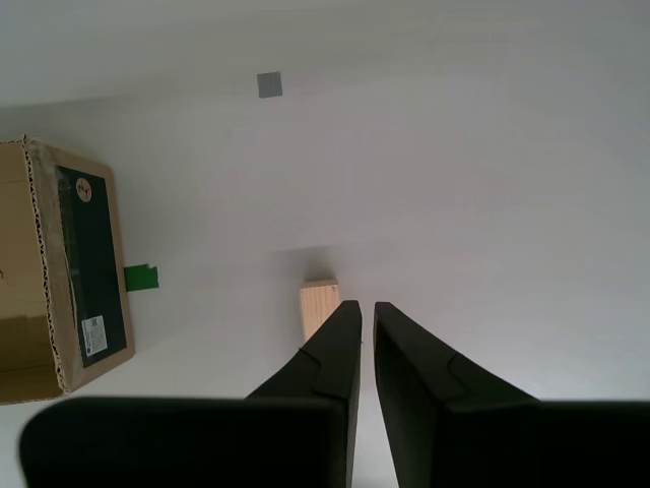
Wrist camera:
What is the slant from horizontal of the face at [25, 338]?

roughly 3°

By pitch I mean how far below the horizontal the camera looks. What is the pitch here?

roughly 89°

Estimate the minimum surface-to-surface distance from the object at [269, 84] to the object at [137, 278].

roughly 20.7 cm

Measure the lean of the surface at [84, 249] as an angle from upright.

roughly 2°

